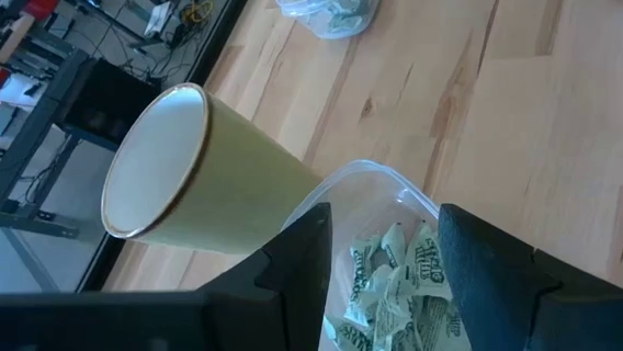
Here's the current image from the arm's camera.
(1) What's the horizontal offset of the pale yellowish paper cup from the tool tip in this view? (in cm) Count right as positive.
Solution: -8.6
(2) How far must the jaws travel forward to reach the level of the pale yellowish paper cup? (in cm)
Solution: 6.8
